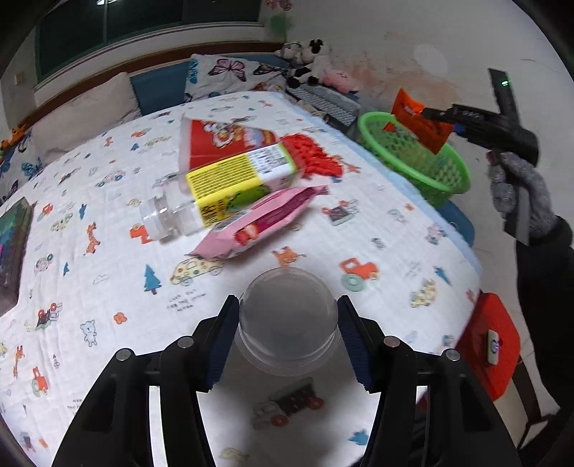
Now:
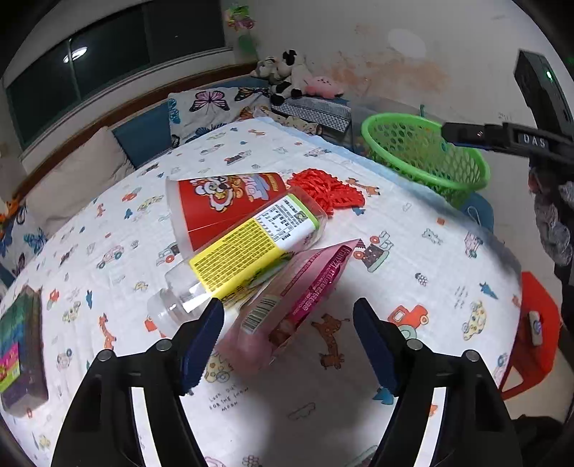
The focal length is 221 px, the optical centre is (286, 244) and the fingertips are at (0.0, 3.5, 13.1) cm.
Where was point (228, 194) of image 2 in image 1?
[229, 136]
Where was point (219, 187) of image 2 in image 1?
[224, 128]
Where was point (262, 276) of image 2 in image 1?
[240, 204]
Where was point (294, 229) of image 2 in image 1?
[275, 168]
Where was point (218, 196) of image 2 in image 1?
[221, 135]
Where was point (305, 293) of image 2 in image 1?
[271, 212]
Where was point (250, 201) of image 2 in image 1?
[245, 146]
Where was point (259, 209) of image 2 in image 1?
[251, 150]
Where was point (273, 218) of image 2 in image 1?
[261, 157]
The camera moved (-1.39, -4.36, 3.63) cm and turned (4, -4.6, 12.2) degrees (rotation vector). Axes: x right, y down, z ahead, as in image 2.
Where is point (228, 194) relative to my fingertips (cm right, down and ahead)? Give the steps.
Match in image 1: (229, 136)
Lens distortion: too large to triangulate
Estimated depth ≈ 19.1 cm
Right of the camera ≈ -5.2 cm
Down from the camera ≈ -4.5 cm
From the fingertips = (right, down, depth) - fingertips = (-5.2, -4.5, 19.1) - (0.0, 3.5, 13.1) = (-5.2, -8.0, 6.0) cm
Between the fingers? no
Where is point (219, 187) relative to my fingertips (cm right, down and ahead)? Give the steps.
Match in image 1: (224, 128)
Lens distortion: too large to triangulate
Estimated depth ≈ 19.0 cm
Right of the camera ≈ -6.1 cm
Down from the camera ≈ -5.2 cm
From the fingertips = (right, down, depth) - fingertips = (-6.1, -5.2, 19.0) - (0.0, 3.5, 13.1) = (-6.1, -8.7, 5.9) cm
Between the fingers? no
